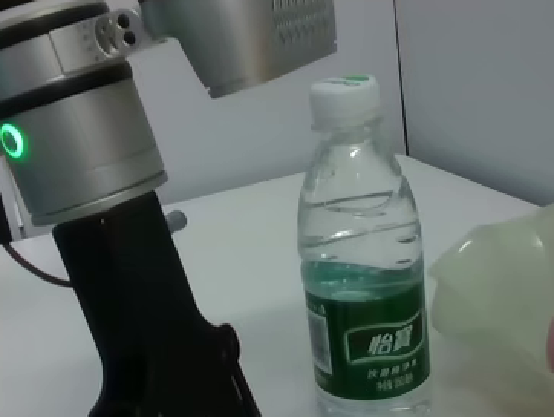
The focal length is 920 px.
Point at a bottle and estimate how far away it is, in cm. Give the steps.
Location: (360, 239)
Endpoints: (302, 266), (421, 253)
Size in pixels = sqrt((421 - 302)^2 + (266 - 253)^2) = 120 px
True size: about 5.7 cm
Distance from the camera = focal length * true size / size in pixels = 920 * 5.7 / 120 = 43.7 cm
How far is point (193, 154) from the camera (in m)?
0.902
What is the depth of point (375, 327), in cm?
43.8
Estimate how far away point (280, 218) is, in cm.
80.9
